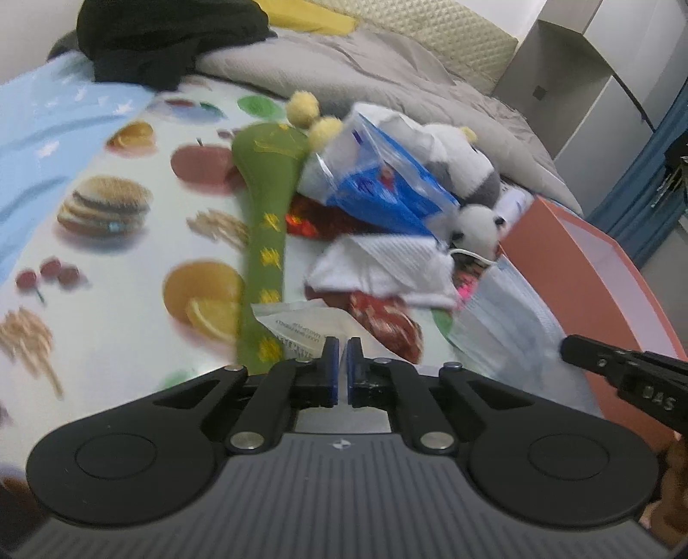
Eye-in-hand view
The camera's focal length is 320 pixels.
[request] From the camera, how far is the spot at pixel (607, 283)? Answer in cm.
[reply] 46.7cm
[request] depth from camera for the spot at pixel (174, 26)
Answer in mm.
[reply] 392mm
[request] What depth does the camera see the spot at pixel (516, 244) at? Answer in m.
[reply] 0.378m
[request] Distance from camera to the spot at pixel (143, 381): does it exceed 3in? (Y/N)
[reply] Y
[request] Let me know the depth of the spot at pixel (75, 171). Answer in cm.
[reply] 24.5cm
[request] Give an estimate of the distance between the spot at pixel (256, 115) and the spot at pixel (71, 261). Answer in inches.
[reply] 14.1in
